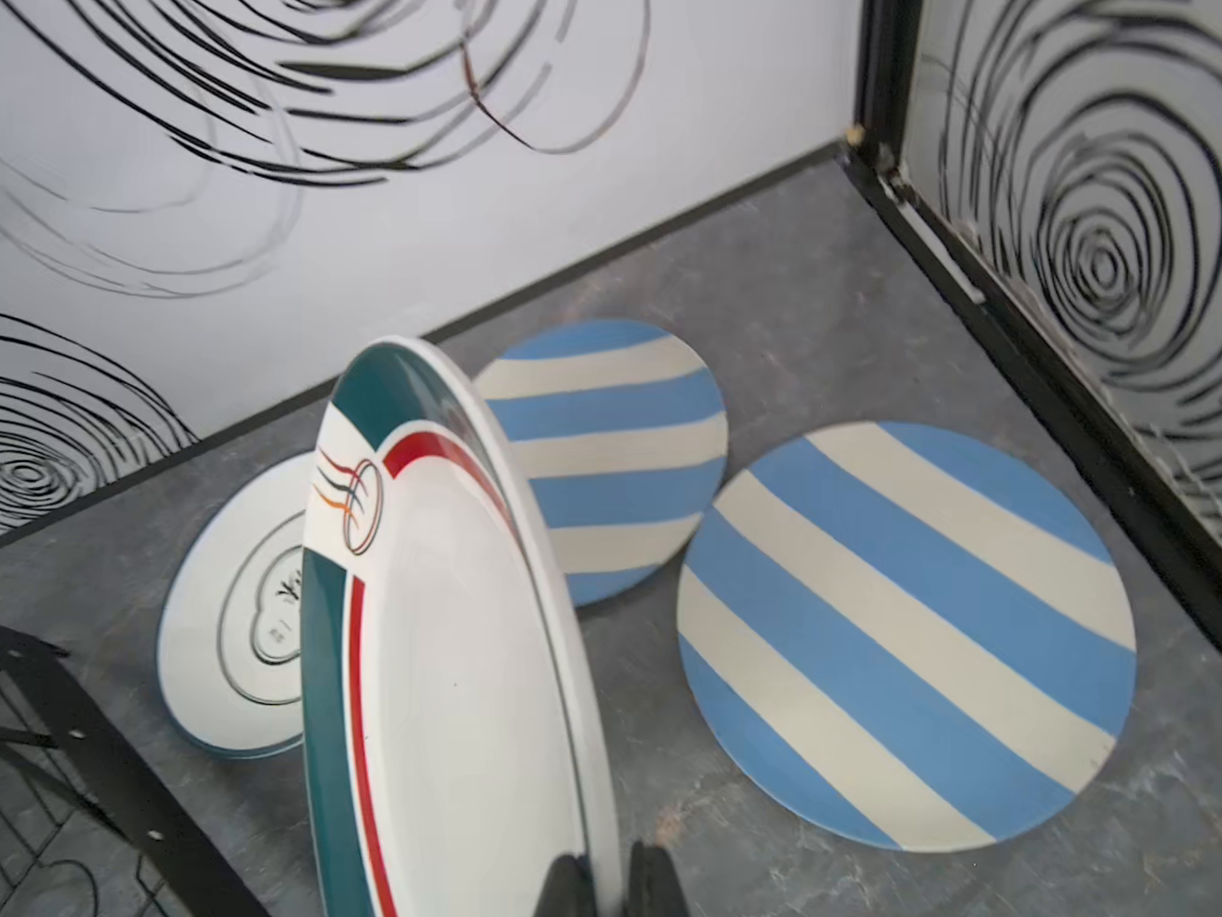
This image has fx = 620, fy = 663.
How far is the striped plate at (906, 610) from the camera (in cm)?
30.0
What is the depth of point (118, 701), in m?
0.43
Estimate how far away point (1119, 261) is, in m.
0.32
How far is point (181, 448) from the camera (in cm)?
56.6
